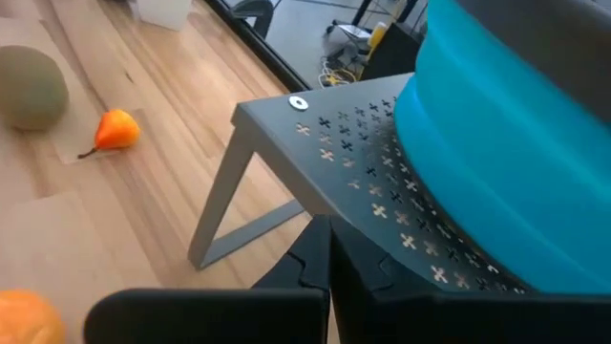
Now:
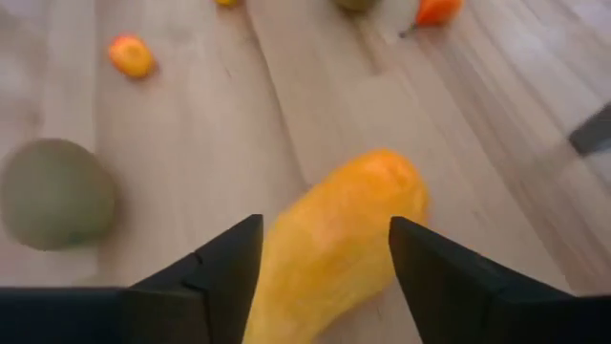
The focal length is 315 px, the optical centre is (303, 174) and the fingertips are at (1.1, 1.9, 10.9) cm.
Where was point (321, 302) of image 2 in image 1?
out of view
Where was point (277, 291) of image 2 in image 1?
out of view
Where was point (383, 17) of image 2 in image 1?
[63, 136]
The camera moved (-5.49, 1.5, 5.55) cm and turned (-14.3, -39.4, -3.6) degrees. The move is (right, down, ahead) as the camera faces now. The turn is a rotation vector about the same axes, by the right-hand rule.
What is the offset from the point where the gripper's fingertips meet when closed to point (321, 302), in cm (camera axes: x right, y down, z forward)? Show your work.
Match in image 1: out of view, so can't triangulate
Depth by eye: about 12.9 cm
Right of the camera = (x - centre x) * depth / focal length = (321 - 303) * 12.9 / 315 = 0.7 cm
Down from the camera = (y - centre y) * depth / focal length = (302 - 174) * 12.9 / 315 = 5.2 cm
Offset = (right, down, depth) - fingertips = (0.7, 5.2, 12.9) - (1.1, 1.9, 10.9) = (-0.4, 3.3, 2.0) cm
Would the fingertips close on that exact spot? no
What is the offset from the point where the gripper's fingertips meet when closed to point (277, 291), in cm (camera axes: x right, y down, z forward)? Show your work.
Match in image 1: out of view, so can't triangulate
Depth by eye: about 13.1 cm
Right of the camera = (x - centre x) * depth / focal length = (277 - 303) * 13.1 / 315 = -1.1 cm
Down from the camera = (y - centre y) * depth / focal length = (291 - 174) * 13.1 / 315 = 4.9 cm
Offset = (right, down, depth) - fingertips = (-1.1, 4.9, 13.1) - (1.1, 1.9, 10.9) = (-2.2, 3.0, 2.2) cm
Would the fingertips close on that exact spot? no
